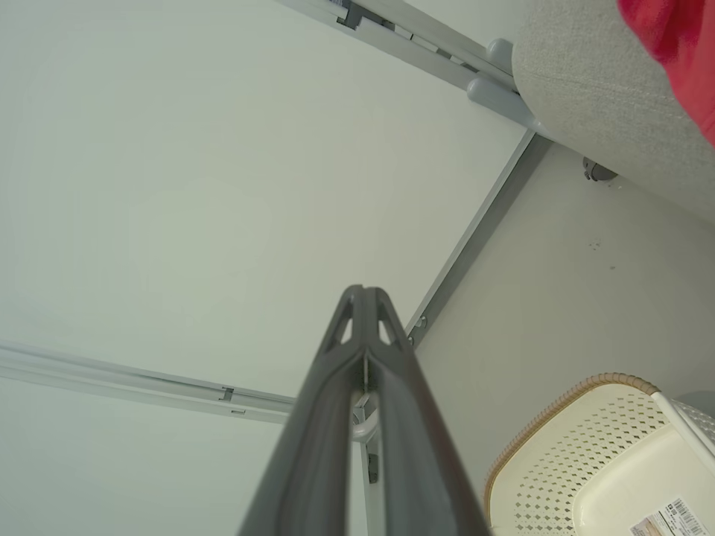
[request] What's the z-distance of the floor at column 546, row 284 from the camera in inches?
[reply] 27.2
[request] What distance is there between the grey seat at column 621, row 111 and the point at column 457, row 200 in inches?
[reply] 21.9
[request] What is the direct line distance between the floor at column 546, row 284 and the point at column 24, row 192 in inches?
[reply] 41.8
